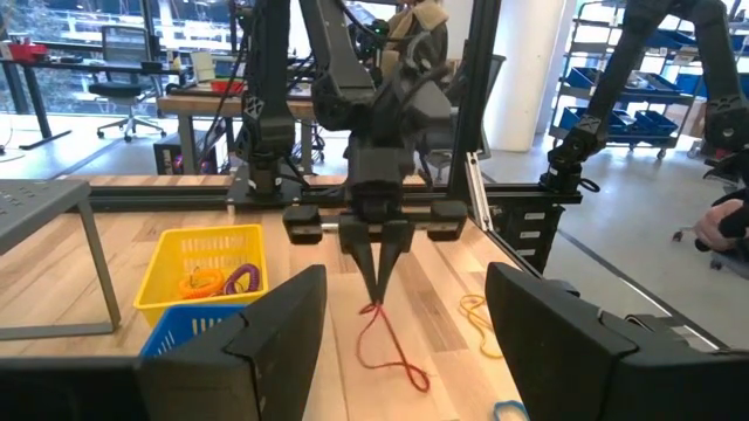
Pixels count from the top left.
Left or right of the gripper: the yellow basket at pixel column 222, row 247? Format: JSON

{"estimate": "left"}

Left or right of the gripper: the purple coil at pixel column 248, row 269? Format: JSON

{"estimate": "left"}

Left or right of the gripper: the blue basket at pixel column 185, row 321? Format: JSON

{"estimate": "left"}

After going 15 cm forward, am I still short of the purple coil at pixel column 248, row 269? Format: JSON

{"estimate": true}

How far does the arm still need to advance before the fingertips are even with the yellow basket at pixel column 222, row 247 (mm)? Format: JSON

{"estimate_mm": 327}

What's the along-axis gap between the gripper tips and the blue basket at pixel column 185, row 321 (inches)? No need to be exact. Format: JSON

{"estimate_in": 7}

